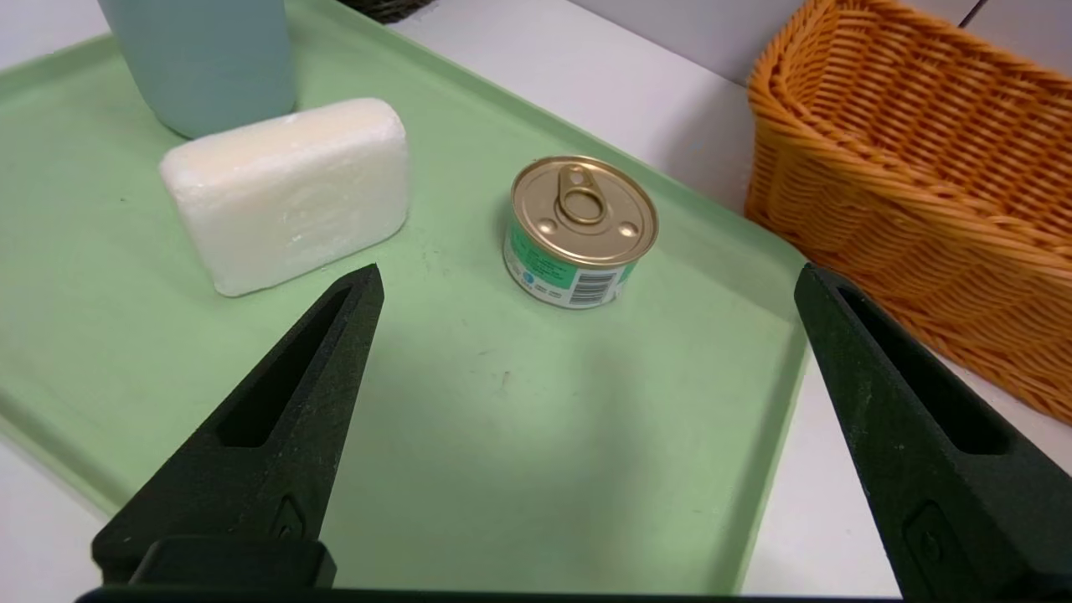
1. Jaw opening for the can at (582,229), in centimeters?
6.2
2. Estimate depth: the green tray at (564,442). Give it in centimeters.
20.8
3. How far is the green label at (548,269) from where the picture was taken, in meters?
0.228
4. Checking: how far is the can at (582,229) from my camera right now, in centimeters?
23.2
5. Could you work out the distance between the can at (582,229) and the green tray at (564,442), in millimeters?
89
